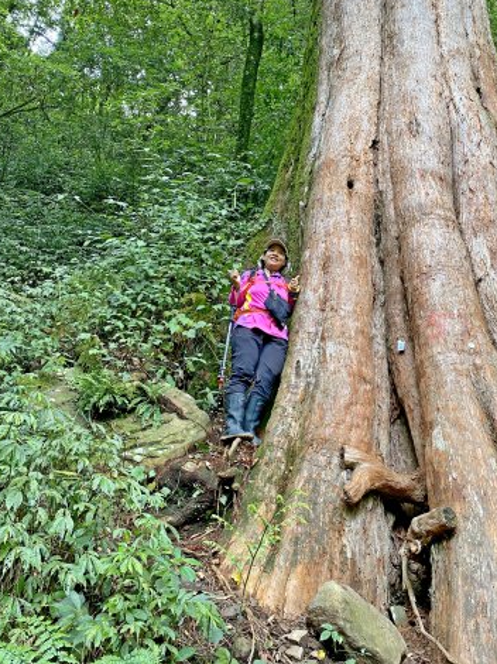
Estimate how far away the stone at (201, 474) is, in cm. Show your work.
Endpoints: (180, 470), (218, 481)
Real span: about 24.4 cm
Apparent span = sqrt((218 - 180)^2 + (481 - 470)^2) = 40 px
Focal length: about 610 px
Distance from the camera = focal length * real span / apparent span = 610 * 24.4 / 40 = 372.1 cm
